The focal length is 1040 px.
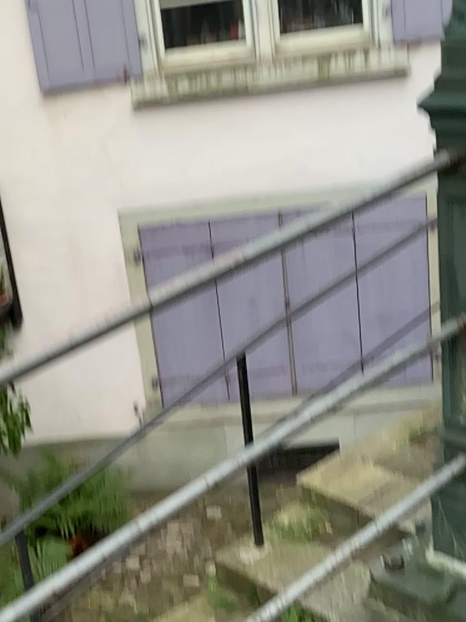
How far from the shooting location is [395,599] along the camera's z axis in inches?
84.9

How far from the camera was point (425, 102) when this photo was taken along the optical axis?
189 cm

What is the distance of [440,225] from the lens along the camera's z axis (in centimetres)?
197

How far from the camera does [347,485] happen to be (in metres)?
4.51

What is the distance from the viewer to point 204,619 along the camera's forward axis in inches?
155
